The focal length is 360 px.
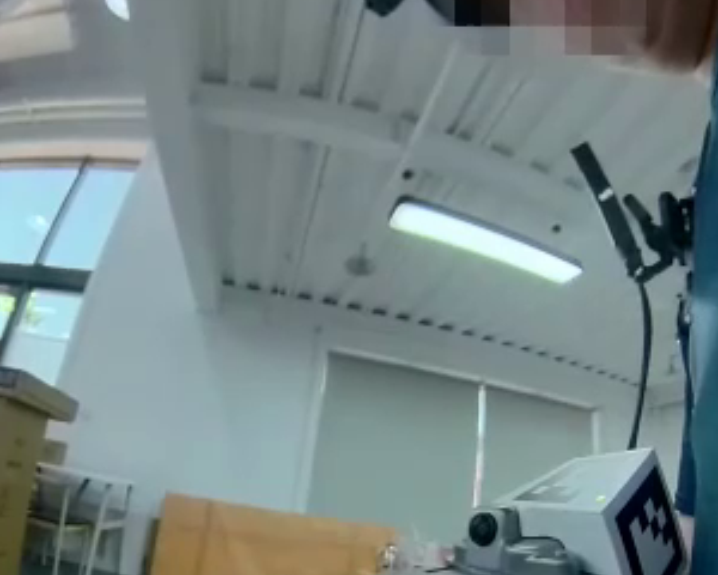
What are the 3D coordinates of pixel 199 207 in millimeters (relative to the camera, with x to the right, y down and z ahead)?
(-928, -525, 2116)

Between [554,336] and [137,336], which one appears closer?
[137,336]

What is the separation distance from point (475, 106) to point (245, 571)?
10.833ft

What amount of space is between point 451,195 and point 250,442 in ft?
7.917

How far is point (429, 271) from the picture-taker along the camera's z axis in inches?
121.54

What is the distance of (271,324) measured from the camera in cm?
337.1

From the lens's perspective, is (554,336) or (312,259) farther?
(554,336)

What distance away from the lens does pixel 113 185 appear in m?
4.006

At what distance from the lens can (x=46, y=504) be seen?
155.3 centimetres

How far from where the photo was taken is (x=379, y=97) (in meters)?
1.857

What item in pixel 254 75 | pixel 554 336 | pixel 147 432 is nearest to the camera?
pixel 254 75

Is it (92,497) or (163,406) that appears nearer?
(92,497)

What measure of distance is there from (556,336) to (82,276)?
5.004 metres

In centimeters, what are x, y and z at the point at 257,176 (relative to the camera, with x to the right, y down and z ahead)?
(-61.1, -72.5, 230.0)

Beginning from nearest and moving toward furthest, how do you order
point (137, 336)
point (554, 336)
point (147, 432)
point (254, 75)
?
point (254, 75)
point (147, 432)
point (137, 336)
point (554, 336)

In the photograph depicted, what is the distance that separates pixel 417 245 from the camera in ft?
9.214

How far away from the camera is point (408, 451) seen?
130.83 inches

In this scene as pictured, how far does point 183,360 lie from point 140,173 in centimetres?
232.2

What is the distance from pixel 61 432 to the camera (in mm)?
2161

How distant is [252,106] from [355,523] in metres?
2.924

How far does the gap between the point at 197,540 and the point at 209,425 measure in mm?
982

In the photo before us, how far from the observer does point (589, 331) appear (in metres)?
3.540

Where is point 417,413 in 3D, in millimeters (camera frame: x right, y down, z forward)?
(624, 1225, 3540)
